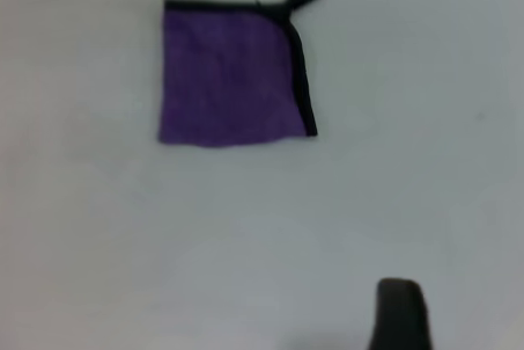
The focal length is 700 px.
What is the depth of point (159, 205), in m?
0.508
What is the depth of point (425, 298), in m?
0.504
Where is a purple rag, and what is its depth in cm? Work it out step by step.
Pixel: (231, 74)
Endpoints: (238, 145), (243, 3)
Size in pixels = sqrt((243 - 238)**2 + (145 - 3)**2) = 142 px
Actual size ~ 11.3 cm
Depth = focal length * actual size / size in pixels = 700 * 11.3 / 142 = 55.7 cm
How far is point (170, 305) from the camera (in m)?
0.489
